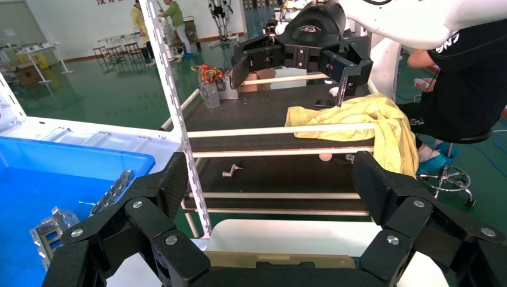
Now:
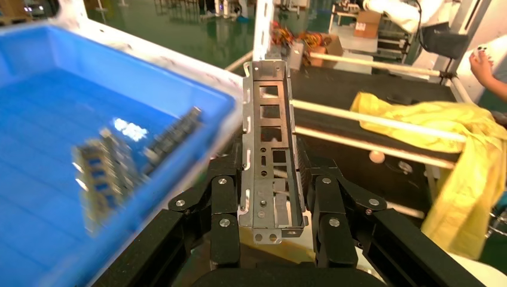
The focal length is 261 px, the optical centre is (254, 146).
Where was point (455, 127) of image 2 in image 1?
[364, 118]
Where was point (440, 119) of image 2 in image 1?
[353, 114]
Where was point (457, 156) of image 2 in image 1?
[373, 140]
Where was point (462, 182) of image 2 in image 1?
[383, 160]
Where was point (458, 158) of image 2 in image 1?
[374, 141]
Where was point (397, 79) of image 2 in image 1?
[323, 85]
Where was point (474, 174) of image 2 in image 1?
[390, 151]
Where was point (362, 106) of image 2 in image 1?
[293, 118]
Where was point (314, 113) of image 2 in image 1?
[252, 136]
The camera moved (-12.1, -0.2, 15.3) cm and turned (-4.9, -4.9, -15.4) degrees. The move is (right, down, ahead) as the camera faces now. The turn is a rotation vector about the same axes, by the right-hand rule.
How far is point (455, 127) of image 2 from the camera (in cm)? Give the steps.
In image 1: (364, 118)
Lens distortion: small
Without the rotation = (364, 118) rotated by (4.9, 4.9, 15.4) degrees = (399, 129)
Disparity in x = 399 - 455 = -56 px
Pixels from centre = 399 - 254 = 145 px
Depth = (focal length * move right - pixels from centre * move ahead) / disparity = (261 * (-12.1) - 145 * 15.3) / (-56) = (-3158.1 - 2218.5) / (-56) = -5376.6 / (-56) = 96.0 cm
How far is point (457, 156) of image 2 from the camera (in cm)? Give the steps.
In image 1: (373, 140)
Lens distortion: small
Without the rotation = (373, 140) rotated by (4.9, 4.9, 15.4) degrees = (401, 153)
Disparity in x = 401 - 457 = -56 px
Pixels from centre = 401 - 254 = 147 px
Depth = (focal length * move right - pixels from centre * move ahead) / disparity = (261 * (-12.1) - 147 * 15.3) / (-56) = (-3158.1 - 2249.1) / (-56) = -5407.2 / (-56) = 96.6 cm
